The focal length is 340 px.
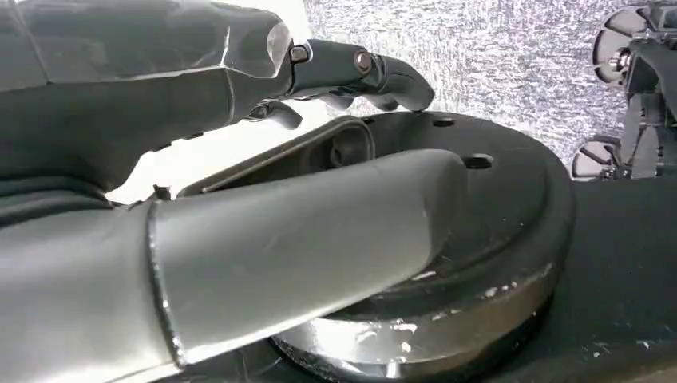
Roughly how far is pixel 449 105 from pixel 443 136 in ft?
2.687

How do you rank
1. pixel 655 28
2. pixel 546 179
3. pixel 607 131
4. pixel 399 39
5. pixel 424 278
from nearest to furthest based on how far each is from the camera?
pixel 424 278, pixel 546 179, pixel 655 28, pixel 607 131, pixel 399 39

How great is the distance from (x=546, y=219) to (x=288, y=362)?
0.089m

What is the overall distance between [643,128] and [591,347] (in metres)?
0.257

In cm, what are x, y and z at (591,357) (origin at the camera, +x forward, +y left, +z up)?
(9.6, -7.0, -4.7)

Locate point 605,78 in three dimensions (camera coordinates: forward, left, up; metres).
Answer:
(0.567, -0.438, 0.193)

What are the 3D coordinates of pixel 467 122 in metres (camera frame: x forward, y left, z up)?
(0.133, -0.048, 0.028)

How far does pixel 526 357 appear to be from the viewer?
98mm

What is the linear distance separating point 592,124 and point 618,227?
2.044ft

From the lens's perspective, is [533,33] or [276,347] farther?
[533,33]

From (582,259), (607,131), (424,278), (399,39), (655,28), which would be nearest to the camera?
(424,278)

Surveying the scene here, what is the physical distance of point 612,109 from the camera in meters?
0.595

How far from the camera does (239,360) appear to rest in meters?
0.113

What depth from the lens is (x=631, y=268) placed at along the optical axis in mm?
120

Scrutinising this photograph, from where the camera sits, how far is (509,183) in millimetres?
98

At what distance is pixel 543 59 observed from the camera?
0.655 metres

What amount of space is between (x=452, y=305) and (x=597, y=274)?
0.259 feet

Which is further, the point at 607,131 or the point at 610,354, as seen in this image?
the point at 607,131

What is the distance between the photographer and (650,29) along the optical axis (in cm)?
48.4

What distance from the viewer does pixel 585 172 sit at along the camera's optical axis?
0.663 metres

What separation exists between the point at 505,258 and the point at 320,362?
6.2cm

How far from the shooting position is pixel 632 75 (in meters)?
0.412
